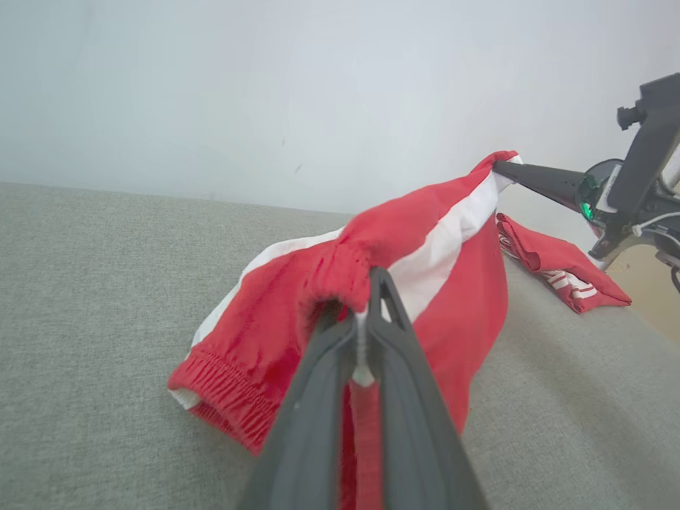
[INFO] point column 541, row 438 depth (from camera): 9.1 inches.
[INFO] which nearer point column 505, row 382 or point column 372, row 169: Point column 505, row 382.
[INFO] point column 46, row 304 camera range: 7.9 inches.
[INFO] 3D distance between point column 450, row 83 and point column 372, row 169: 7.5 inches.
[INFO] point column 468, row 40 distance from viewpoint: 21.5 inches.
